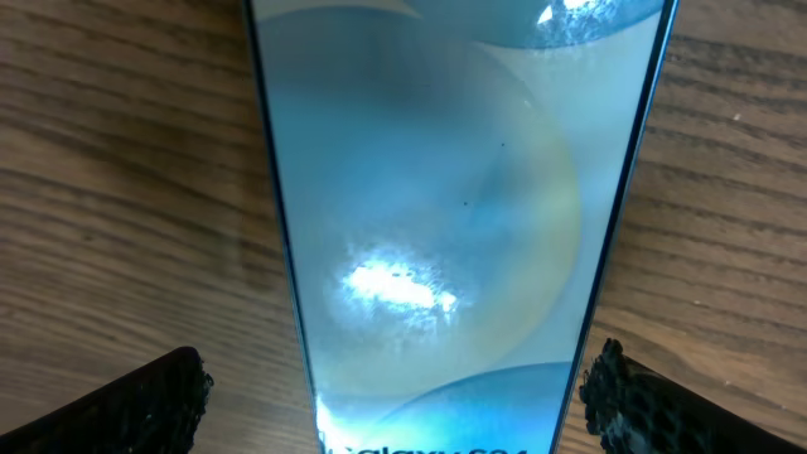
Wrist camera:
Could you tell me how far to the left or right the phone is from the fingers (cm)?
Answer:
1.1 right
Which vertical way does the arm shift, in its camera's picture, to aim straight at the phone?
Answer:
up
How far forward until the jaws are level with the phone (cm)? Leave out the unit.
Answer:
1.0
